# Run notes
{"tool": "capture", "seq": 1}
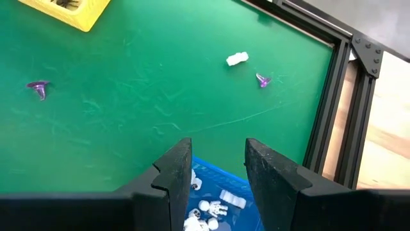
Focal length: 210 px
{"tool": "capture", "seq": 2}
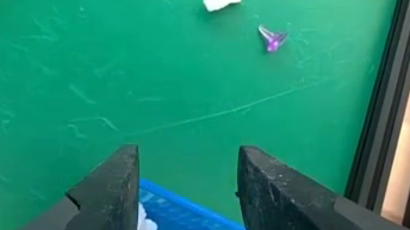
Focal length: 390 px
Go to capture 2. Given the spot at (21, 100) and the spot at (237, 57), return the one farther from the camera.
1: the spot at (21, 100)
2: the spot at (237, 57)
2
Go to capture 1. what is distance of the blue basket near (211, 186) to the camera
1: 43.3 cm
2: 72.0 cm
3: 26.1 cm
3
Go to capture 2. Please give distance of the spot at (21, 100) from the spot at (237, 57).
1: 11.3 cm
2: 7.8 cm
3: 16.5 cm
3
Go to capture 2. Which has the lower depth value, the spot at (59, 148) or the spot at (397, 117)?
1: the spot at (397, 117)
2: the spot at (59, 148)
2
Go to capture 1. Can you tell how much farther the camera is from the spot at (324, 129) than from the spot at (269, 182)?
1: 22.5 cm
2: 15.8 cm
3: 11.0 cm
1
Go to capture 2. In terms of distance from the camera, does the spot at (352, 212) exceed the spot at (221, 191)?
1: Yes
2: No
2
